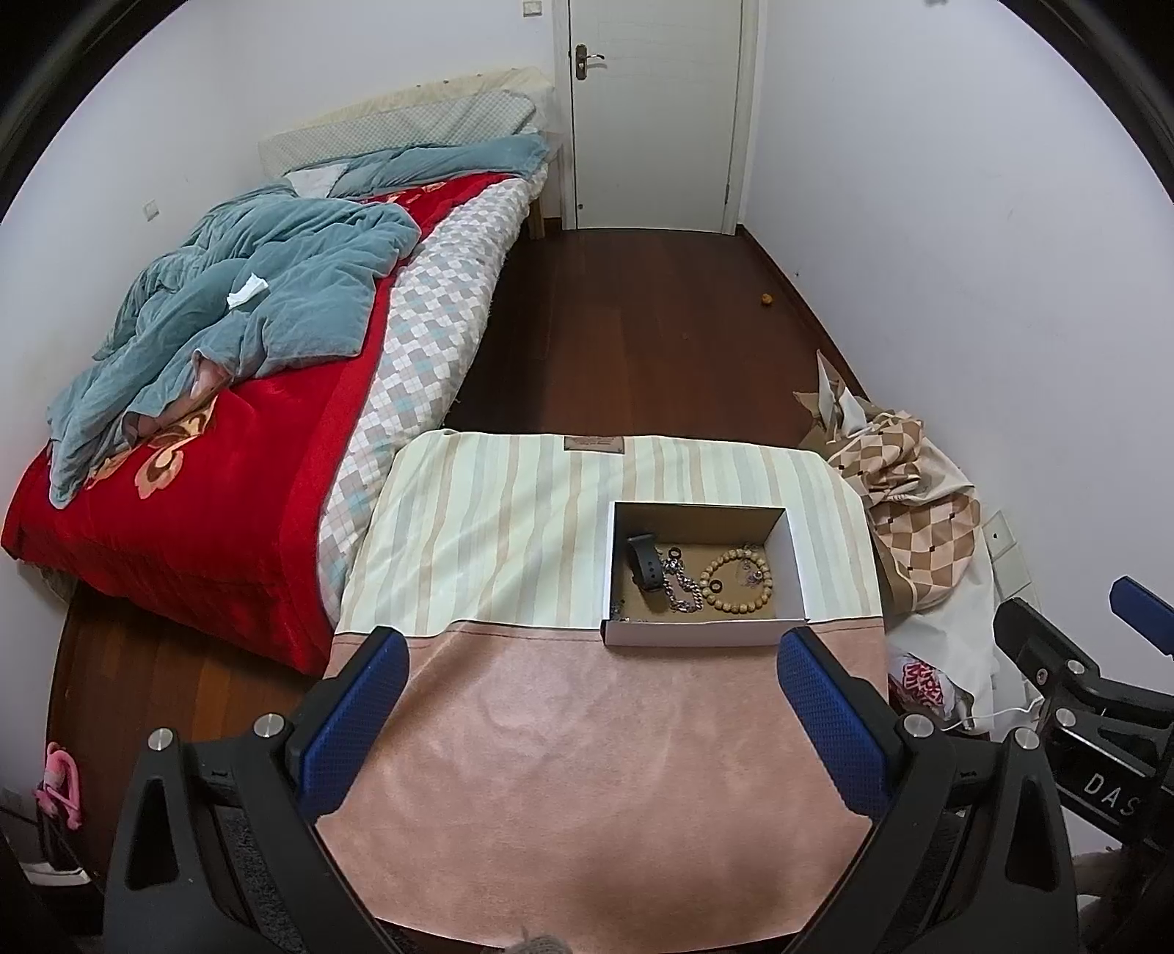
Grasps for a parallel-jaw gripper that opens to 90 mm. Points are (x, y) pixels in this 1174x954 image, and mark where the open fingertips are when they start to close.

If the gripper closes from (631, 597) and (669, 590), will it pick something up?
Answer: Yes

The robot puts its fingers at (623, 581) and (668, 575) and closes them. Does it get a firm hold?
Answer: Yes

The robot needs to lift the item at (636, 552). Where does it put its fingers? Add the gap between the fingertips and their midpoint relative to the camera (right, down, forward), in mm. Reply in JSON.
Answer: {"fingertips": [[621, 572], [668, 576]], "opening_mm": 46, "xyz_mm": [53, 74, 431]}

